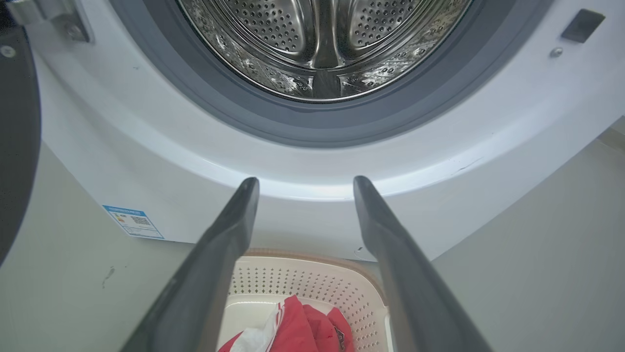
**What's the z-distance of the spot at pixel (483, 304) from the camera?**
49.9 centimetres

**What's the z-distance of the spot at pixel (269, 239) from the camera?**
43.1 centimetres

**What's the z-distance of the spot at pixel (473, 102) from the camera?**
24.0 centimetres

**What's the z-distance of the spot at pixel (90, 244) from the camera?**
46.3 centimetres

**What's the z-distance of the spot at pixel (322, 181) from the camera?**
33.4 centimetres

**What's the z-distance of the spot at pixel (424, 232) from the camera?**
39.6 centimetres

